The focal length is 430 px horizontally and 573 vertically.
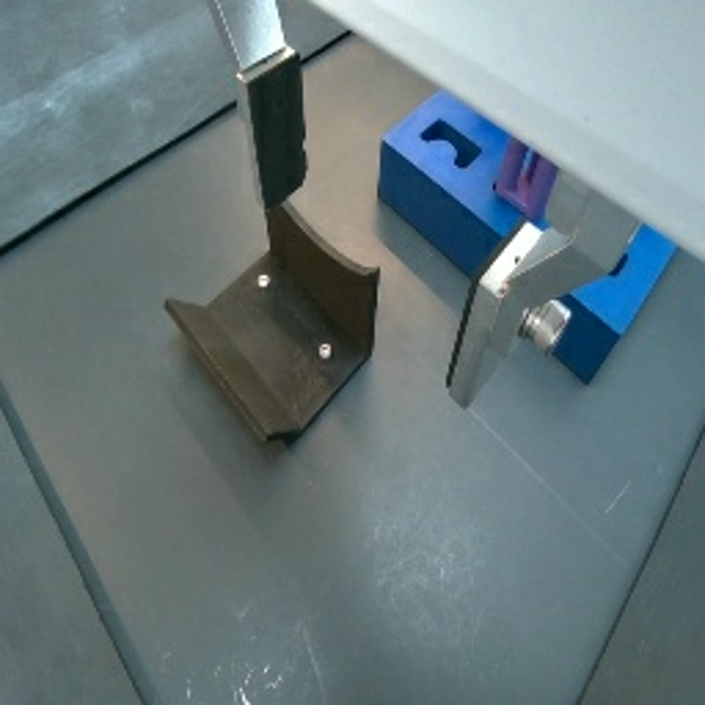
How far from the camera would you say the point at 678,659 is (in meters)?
0.23

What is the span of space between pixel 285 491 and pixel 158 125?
331 mm

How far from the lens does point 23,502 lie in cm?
27.1

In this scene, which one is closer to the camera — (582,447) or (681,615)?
(681,615)

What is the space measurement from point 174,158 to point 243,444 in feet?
0.88

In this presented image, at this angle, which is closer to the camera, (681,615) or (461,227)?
(681,615)

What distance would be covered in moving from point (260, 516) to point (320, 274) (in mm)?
141

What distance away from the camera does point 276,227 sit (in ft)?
1.16

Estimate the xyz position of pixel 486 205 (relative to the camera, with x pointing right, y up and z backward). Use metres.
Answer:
(0.116, 0.090, -0.350)

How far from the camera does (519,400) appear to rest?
1.080 ft

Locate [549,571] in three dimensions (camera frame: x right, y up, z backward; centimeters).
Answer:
(13.2, -10.6, -27.6)

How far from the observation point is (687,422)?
1.057 ft

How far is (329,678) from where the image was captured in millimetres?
249

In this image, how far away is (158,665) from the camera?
0.822 ft

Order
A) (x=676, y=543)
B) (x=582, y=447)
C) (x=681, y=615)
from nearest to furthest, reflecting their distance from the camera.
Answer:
1. (x=681, y=615)
2. (x=676, y=543)
3. (x=582, y=447)

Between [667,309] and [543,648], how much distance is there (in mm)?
253

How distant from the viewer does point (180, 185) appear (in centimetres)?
43.1

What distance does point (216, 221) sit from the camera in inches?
16.12

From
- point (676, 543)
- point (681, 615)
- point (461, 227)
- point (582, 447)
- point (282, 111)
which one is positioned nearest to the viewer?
point (282, 111)

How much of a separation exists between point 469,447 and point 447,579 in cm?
7.4

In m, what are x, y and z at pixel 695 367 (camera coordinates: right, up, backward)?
(0.284, -0.009, -0.344)

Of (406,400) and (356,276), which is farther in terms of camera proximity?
(406,400)

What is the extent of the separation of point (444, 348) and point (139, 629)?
0.26m
